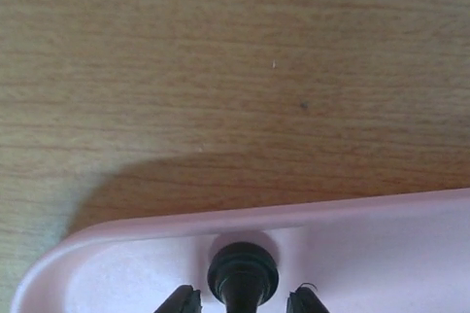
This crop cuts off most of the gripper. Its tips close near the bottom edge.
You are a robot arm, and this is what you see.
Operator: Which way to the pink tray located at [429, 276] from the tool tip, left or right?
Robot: Right.
